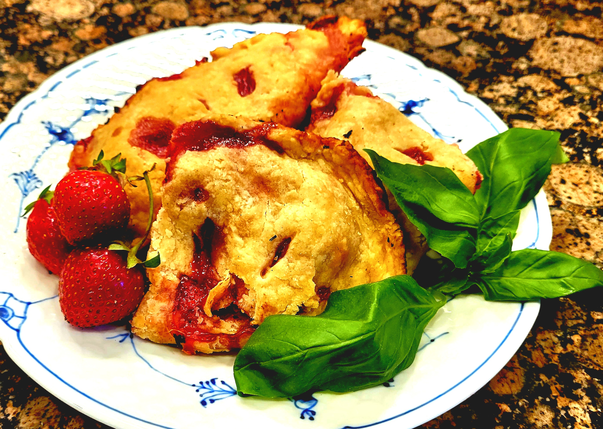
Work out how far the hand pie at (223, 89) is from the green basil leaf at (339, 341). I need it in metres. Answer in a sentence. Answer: The straight-line distance between the hand pie at (223, 89) and the green basil leaf at (339, 341) is 0.133 metres.
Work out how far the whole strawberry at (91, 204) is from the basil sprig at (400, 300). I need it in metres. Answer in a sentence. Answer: The straight-line distance between the whole strawberry at (91, 204) and the basil sprig at (400, 300) is 0.120 metres.
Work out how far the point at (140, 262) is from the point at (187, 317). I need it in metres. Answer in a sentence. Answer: The straight-line distance between the point at (140, 262) and the point at (187, 317) is 0.027 metres.
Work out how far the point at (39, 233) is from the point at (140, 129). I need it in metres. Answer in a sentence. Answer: The straight-line distance between the point at (39, 233) and the point at (140, 129) is 0.061 metres.
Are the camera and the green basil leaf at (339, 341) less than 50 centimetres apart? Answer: yes
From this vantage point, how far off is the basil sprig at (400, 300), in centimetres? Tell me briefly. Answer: The basil sprig at (400, 300) sits 25.8 centimetres from the camera.
